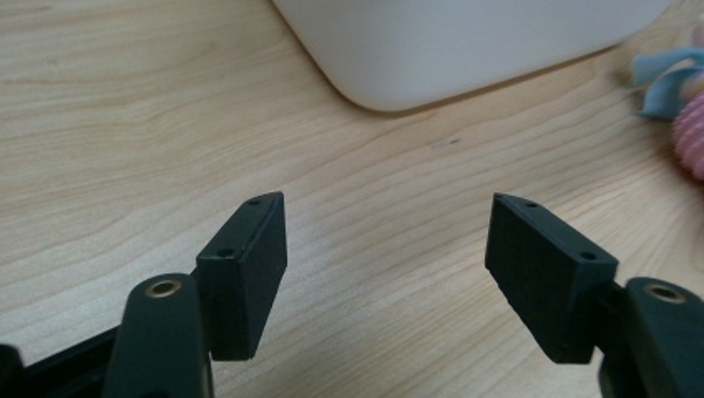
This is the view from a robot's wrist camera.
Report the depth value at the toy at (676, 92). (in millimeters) Around 209mm
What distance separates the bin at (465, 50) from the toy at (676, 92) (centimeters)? Around 14.6cm
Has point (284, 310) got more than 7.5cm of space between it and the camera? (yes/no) Yes
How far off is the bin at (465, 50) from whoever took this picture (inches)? Around 6.3in
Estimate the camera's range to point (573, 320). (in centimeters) Around 7.0cm
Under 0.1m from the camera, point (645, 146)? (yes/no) No
